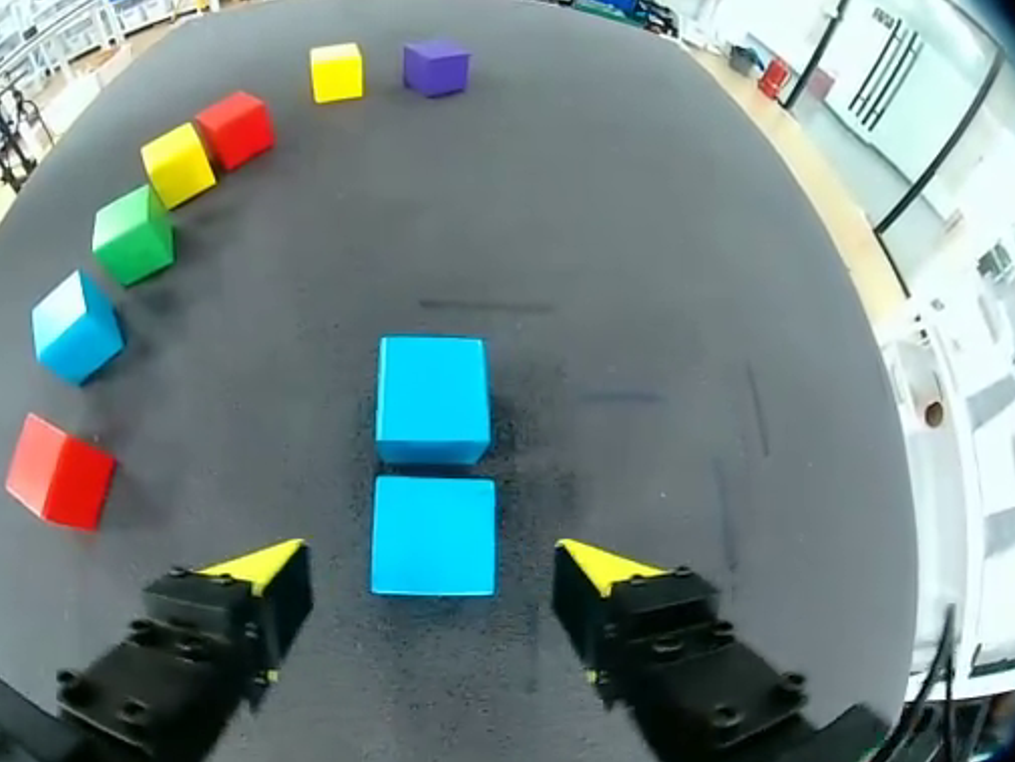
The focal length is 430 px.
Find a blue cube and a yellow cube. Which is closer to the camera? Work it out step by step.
Blue cube: at (431, 521), depth ≈ 10.0 cm
Yellow cube: at (177, 163), depth ≈ 15.3 cm
Comparison: 10.0 < 15.3
Answer: blue cube
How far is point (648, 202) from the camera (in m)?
0.193
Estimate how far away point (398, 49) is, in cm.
24.8
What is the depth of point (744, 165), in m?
0.230
